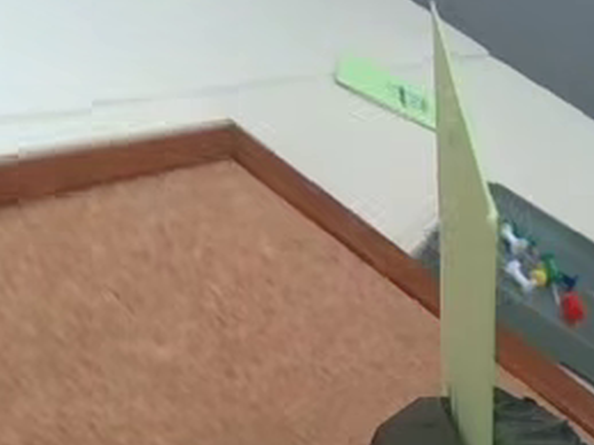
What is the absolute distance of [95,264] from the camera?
0.25m

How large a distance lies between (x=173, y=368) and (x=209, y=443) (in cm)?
2.5

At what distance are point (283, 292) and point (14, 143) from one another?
9.5 centimetres

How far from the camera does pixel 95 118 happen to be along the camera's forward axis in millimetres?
326

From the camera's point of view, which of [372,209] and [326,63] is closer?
[372,209]

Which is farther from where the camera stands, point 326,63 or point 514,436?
point 326,63

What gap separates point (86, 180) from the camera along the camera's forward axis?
0.28 meters

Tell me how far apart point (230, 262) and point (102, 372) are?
70mm

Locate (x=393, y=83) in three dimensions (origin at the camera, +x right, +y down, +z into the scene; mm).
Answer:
(52, -73, 495)

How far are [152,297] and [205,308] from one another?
0.047 ft

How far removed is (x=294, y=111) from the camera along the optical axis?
0.41 m

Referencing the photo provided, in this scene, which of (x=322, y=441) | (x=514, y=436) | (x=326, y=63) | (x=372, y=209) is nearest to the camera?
(x=514, y=436)

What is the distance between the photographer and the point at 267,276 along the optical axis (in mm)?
272

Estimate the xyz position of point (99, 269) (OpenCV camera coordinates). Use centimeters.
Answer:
(-5.2, 1.3, 24.5)

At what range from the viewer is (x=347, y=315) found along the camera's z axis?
0.886ft

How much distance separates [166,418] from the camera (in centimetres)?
20.5

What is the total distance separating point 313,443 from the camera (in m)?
0.21

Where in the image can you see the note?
(459, 253)
